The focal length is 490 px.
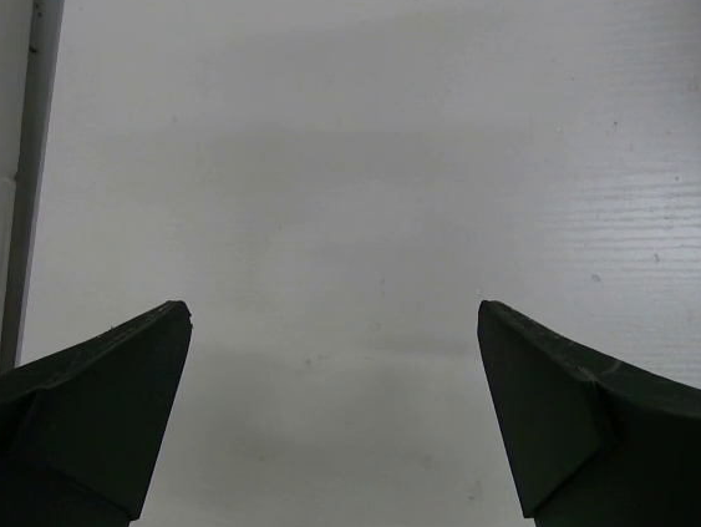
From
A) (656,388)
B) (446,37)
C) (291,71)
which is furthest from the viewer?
(291,71)

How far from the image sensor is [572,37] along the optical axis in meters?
0.223

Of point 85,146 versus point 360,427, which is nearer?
point 360,427

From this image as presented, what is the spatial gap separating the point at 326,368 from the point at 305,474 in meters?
0.053

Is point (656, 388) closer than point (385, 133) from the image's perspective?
Yes

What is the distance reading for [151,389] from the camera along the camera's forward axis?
0.409 ft

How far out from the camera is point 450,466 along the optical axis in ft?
0.720

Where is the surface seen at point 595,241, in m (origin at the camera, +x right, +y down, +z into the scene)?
(0.106, -0.010, 0.211)

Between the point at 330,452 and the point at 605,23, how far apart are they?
0.238m

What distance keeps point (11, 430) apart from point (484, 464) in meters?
0.190

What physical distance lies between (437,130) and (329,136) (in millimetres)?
57

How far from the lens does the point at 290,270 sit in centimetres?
25.5

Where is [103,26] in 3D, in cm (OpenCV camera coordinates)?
(-16.3, -15.7, 31.7)

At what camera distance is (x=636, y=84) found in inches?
8.34

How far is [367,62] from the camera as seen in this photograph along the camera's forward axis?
25.4cm

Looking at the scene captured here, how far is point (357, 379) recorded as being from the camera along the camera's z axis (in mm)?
237

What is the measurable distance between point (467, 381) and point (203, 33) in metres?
0.249

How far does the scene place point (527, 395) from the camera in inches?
4.36

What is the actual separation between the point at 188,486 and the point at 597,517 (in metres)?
0.233

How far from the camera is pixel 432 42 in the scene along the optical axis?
0.799ft

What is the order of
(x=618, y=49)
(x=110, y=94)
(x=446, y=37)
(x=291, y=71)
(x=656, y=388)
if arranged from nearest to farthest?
(x=656, y=388) → (x=618, y=49) → (x=446, y=37) → (x=291, y=71) → (x=110, y=94)

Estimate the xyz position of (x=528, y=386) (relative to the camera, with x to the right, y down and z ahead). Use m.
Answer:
(0.040, 0.028, 0.110)

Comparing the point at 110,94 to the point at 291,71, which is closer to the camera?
the point at 291,71
